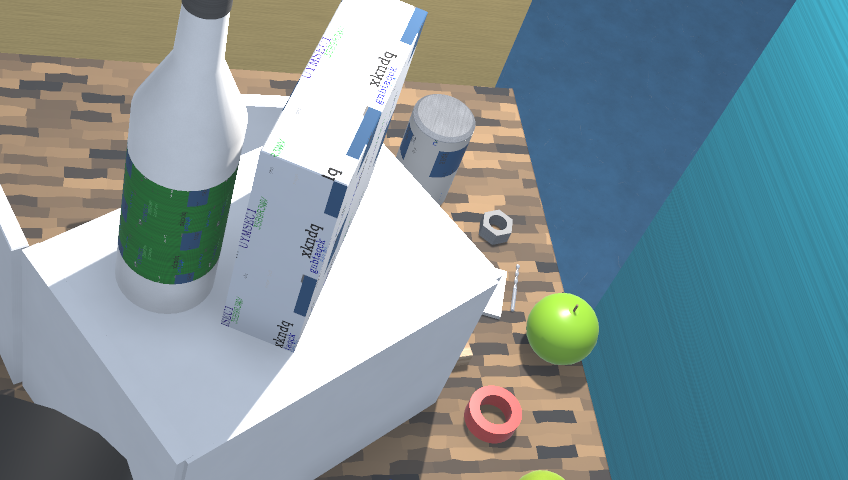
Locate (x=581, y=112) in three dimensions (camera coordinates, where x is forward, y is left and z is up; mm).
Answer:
(2678, -345, 279)

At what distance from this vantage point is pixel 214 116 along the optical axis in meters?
0.774

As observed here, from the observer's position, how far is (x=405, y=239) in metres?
1.026

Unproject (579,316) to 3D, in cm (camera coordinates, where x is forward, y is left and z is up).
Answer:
(120.5, -15.3, -7.5)

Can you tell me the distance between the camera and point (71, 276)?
0.924 meters

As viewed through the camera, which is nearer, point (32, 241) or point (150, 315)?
point (150, 315)

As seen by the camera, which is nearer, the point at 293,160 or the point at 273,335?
the point at 293,160

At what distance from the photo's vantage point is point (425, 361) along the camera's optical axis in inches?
41.57

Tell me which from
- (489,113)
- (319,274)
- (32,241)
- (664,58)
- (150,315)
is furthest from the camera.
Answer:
(664,58)

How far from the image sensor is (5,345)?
1.059 metres

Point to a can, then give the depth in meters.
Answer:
(436, 142), 1.230 meters

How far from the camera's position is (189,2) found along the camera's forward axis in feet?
2.341

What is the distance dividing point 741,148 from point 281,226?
0.881 m

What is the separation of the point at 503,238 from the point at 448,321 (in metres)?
0.319

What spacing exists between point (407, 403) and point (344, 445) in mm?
73

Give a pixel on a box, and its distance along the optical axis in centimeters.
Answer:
[319, 167], 77.8 centimeters

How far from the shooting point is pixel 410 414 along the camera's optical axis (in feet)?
3.790

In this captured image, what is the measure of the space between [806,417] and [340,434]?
0.613 meters

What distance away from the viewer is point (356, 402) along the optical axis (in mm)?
1012
